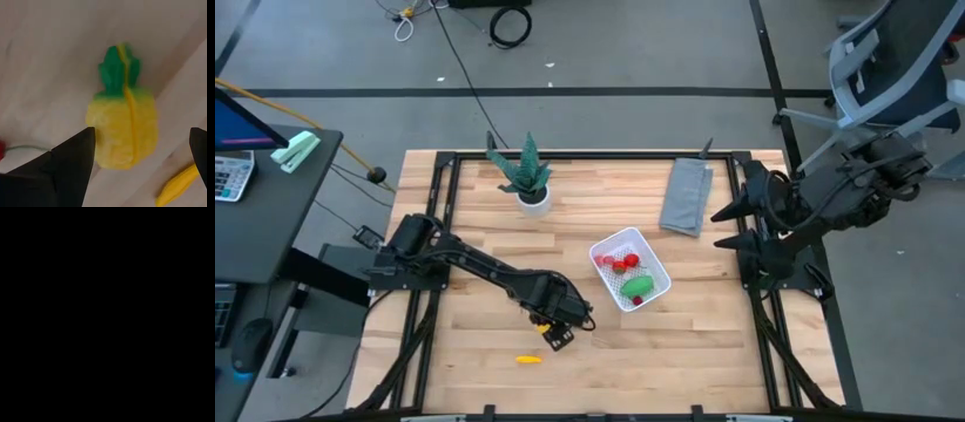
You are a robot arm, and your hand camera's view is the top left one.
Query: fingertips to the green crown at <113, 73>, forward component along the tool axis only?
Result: Around 1.7 centimetres forward.
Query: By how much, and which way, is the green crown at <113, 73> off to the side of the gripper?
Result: For the green crown at <113, 73>: 1.8 centimetres left.
